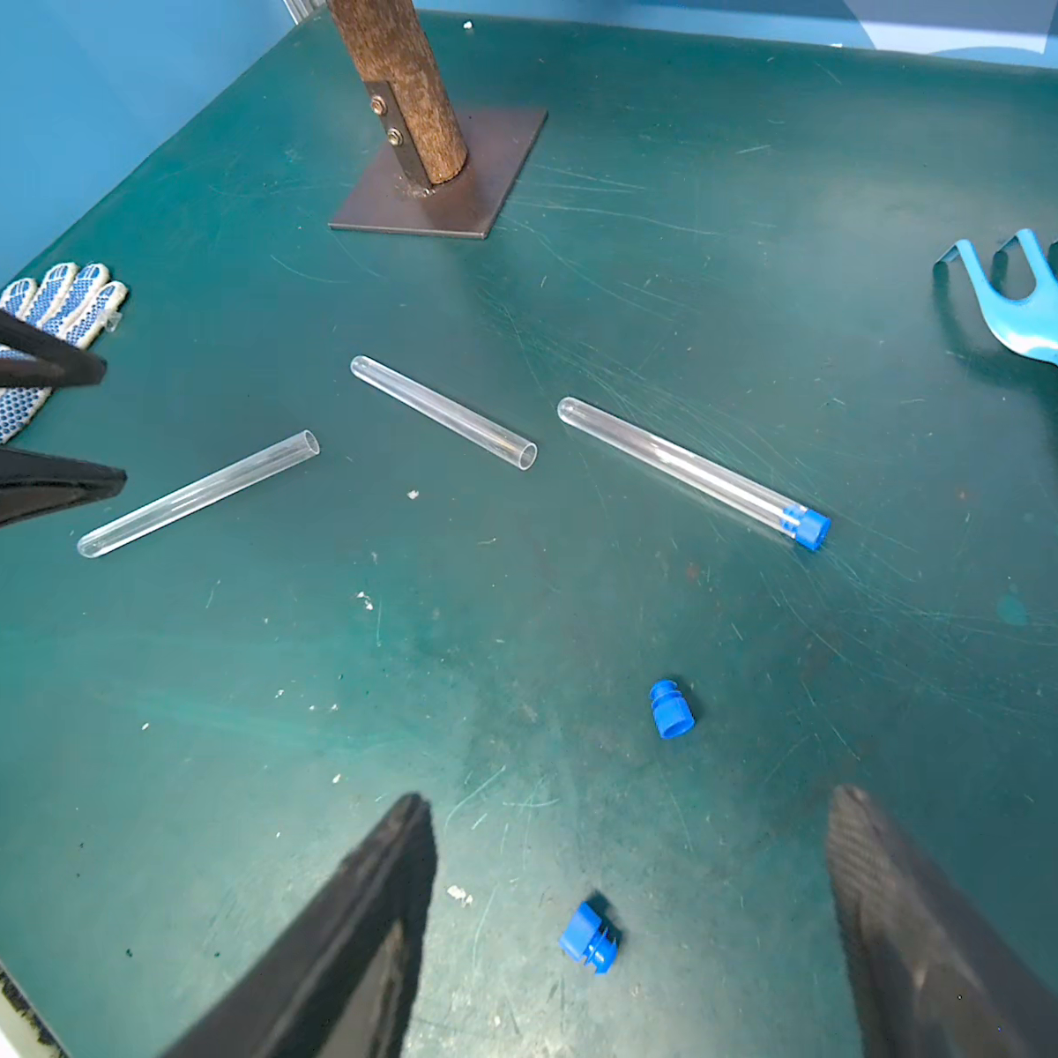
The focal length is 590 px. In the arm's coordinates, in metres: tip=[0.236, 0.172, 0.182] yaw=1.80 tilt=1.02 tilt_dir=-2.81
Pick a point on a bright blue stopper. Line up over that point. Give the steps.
Bright blue stopper: pixel (672, 714)
Going straight down, the gripper lands at: (689, 863)
Offset right in the image: about -0.003 m
Offset up in the image: about 0.052 m
Image right, in the arm's axes = (cos(yaw), sin(yaw)) = (cos(1.80), sin(1.80)) = (-0.227, 0.974)
Image up, in the arm's axes = (-sin(yaw), cos(yaw)) = (-0.974, -0.227)
Move = offset right * image right + offset up * image up = -0.003 * (-0.227, 0.974) + 0.052 * (-0.974, -0.227) = (-0.050, -0.015) m
New position = tip + move = (0.236, 0.172) + (-0.050, -0.015) = (0.186, 0.157) m
Distance to move = sqrt((-0.050)^2 + (-0.015)^2) = 0.052 m
Lined up to begin with (within 0.02 m)? 0.052 >= 0.02, so no
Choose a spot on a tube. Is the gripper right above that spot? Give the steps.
Tube: pixel (413, 394)
Going straight down, the gripper lands at: (689, 863)
Offset right in the image: about -0.163 m
Offset up in the image: about 0.243 m
Image right, in the arm's axes = (cos(yaw), sin(yaw)) = (cos(1.80), sin(1.80)) = (-0.227, 0.974)
Image up, in the arm's axes = (-sin(yaw), cos(yaw)) = (-0.974, -0.227)
Move = offset right * image right + offset up * image up = -0.163 * (-0.227, 0.974) + 0.243 * (-0.974, -0.227) = (-0.200, -0.214) m
New position = tip + move = (0.236, 0.172) + (-0.200, -0.214) = (0.036, -0.042) m
Distance to move = sqrt((-0.200)^2 + (-0.214)^2) = 0.293 m
Lined up (within 0.02 m)? 0.293 >= 0.02, so no
